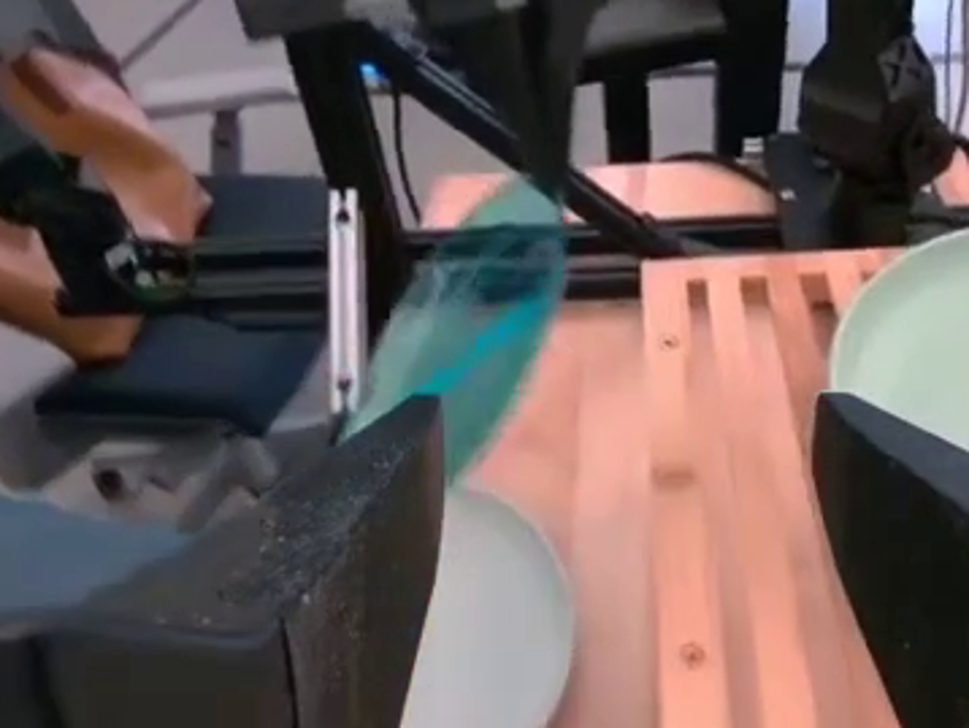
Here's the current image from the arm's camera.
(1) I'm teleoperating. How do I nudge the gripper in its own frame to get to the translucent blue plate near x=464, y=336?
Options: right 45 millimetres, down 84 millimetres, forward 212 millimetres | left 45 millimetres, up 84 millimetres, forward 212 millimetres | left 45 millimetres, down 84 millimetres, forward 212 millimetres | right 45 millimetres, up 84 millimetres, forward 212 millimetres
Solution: left 45 millimetres, down 84 millimetres, forward 212 millimetres
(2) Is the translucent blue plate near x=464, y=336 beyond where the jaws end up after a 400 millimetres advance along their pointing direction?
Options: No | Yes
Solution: No
